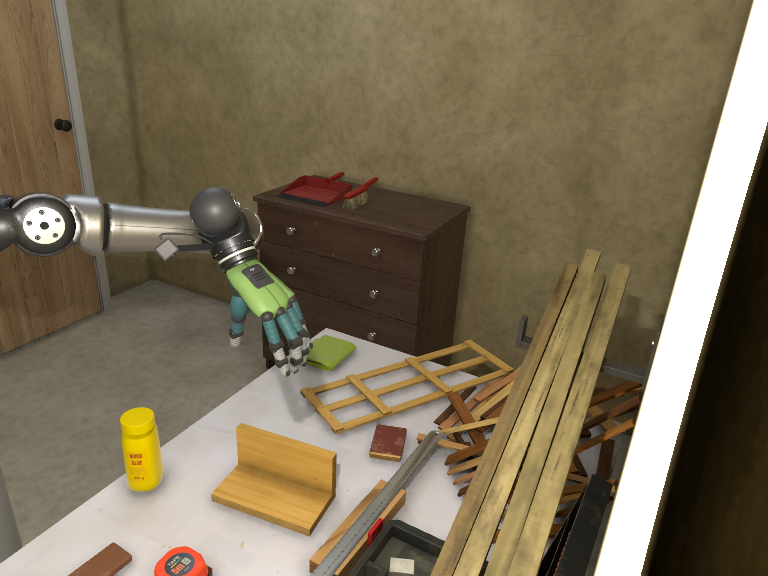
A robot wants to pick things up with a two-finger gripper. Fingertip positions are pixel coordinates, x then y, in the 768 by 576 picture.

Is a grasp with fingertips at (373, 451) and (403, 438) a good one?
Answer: No

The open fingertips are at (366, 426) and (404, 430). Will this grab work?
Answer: No

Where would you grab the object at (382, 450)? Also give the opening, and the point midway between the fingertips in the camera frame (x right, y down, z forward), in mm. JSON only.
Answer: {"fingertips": [[368, 441], [409, 448]], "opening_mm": 89, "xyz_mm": [10, 335, 1299]}

